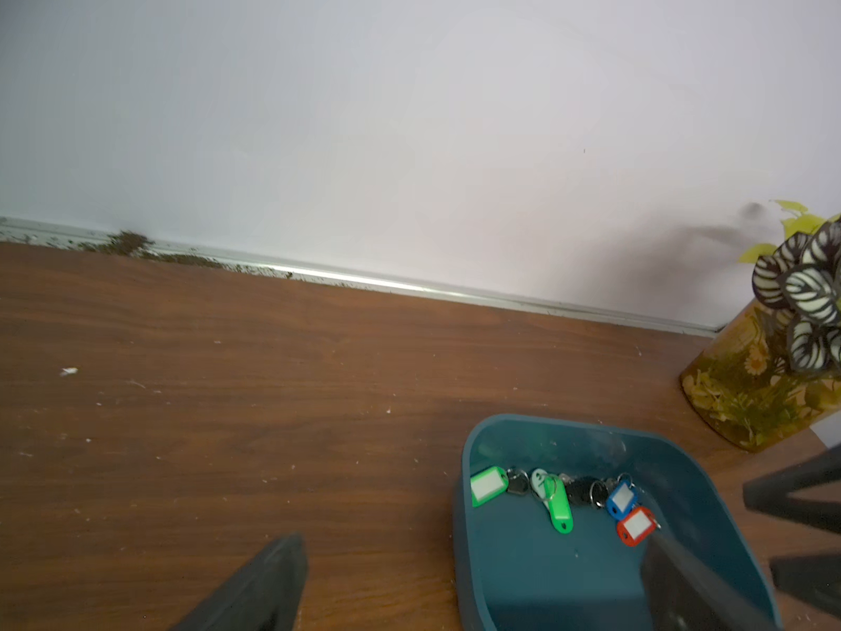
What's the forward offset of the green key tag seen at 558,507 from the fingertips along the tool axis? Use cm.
About 16.3 cm along the axis.
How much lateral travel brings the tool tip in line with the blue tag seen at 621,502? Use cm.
Looks like 15.2 cm to the right.
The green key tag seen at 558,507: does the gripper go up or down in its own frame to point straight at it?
Shift down.
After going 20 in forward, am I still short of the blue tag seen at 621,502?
No
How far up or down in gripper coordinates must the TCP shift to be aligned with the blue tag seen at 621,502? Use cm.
The gripper should go 20.1 cm down.
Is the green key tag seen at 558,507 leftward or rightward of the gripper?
My answer: right.
